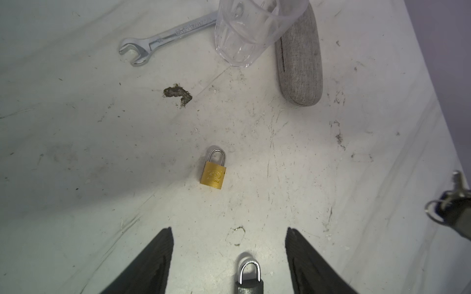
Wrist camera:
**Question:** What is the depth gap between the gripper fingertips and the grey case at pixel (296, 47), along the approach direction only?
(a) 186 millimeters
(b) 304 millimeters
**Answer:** (a)

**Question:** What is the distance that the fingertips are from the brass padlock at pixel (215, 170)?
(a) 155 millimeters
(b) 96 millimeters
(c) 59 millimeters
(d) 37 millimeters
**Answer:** (b)

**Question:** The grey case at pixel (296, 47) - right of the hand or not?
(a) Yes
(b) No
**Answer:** (a)

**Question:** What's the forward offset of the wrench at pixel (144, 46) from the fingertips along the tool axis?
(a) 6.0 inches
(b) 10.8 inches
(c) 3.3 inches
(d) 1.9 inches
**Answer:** (a)

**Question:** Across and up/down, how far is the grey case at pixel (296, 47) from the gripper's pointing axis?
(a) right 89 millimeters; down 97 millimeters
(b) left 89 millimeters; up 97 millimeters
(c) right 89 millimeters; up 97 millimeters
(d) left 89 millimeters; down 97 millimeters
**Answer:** (c)

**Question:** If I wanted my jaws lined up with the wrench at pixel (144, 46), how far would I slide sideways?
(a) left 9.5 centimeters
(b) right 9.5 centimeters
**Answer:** (a)

